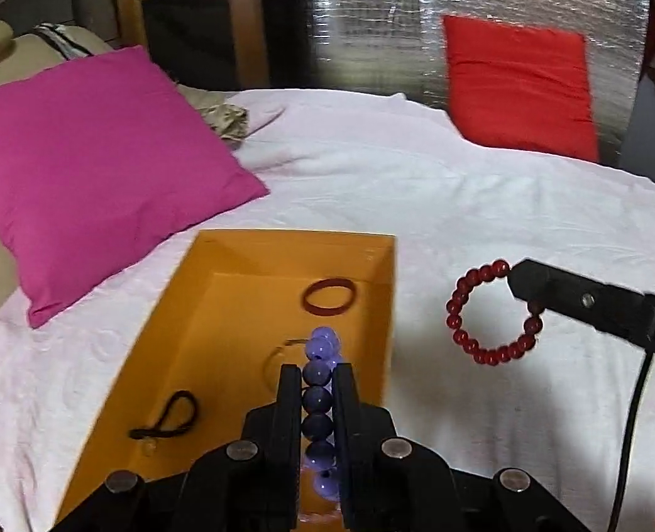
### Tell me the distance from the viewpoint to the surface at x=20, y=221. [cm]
34.9 cm

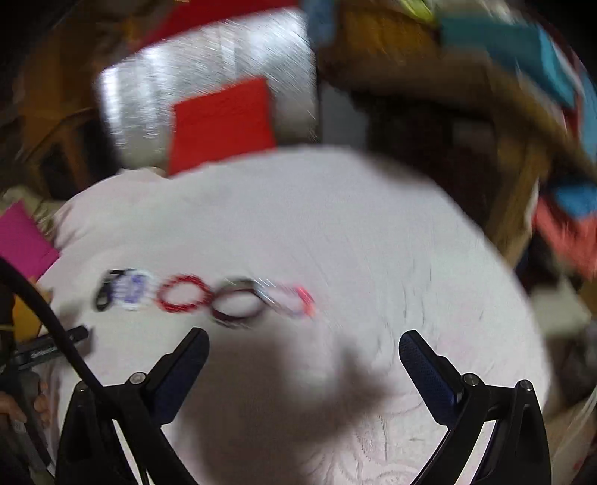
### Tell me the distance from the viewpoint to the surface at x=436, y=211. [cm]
31.4 cm

